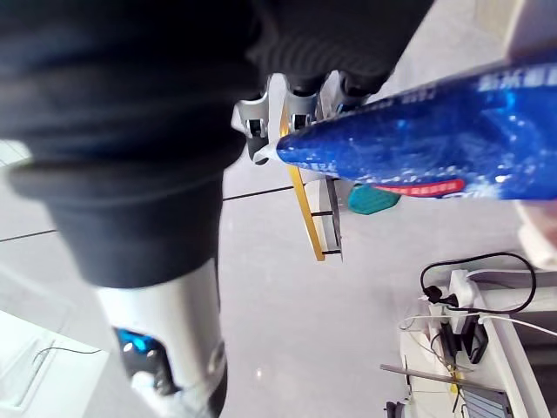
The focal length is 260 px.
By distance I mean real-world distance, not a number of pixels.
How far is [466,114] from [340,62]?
0.035 metres

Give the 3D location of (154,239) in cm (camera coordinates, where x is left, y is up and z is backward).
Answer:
(3.3, -0.6, -7.3)

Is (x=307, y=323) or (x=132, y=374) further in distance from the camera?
(x=307, y=323)

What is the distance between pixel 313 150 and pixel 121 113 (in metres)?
0.084

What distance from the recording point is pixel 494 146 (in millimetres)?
68

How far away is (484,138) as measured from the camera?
0.223 ft

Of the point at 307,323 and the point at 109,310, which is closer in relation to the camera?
the point at 109,310

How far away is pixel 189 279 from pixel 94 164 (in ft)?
0.153

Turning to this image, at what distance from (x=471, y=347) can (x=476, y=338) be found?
56mm

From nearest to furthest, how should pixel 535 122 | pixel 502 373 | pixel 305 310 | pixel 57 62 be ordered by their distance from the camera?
pixel 57 62 → pixel 535 122 → pixel 502 373 → pixel 305 310

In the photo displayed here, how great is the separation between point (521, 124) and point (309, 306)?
1.005 metres

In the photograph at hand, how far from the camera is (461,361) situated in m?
0.775

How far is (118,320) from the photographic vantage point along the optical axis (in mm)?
89

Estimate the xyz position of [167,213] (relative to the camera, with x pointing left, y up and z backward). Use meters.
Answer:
(0.026, 0.001, -0.065)

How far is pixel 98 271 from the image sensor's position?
70 millimetres

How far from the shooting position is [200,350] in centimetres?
10.0

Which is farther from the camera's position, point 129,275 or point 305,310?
point 305,310

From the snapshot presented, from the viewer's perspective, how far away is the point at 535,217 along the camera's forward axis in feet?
0.291

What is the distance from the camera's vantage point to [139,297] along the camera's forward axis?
0.274 feet

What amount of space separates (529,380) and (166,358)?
2.795ft

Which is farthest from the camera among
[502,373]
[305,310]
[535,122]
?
[305,310]

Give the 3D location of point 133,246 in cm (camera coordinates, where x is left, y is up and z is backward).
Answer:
(3.7, -0.8, -7.1)

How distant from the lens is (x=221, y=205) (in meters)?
0.080
